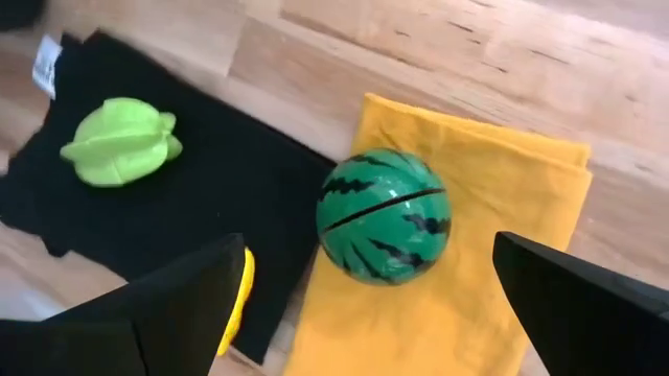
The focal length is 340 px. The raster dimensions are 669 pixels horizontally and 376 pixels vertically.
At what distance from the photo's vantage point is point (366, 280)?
0.15 meters

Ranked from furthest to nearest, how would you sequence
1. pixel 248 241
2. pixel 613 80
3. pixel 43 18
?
pixel 43 18, pixel 248 241, pixel 613 80

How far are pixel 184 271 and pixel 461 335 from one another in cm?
15.6

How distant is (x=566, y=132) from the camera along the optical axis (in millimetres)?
166

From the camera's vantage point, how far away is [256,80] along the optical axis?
21.0 cm

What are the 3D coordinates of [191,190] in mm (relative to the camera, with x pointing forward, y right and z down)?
(218, -96, 1)

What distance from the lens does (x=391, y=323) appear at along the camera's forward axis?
0.623 feet

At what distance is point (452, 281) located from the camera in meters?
0.18

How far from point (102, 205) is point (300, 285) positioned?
15.2cm

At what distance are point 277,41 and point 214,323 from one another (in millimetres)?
169

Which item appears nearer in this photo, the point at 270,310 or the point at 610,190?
the point at 610,190

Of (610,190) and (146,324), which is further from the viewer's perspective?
(610,190)

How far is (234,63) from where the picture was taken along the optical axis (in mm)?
213

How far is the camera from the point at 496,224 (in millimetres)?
173

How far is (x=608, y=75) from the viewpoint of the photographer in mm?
159

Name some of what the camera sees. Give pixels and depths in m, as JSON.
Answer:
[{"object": "toy watermelon", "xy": [384, 217], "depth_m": 0.131}]

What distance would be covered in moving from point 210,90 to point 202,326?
0.18 m

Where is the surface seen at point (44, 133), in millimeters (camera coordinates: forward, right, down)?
(245, -216, -40)
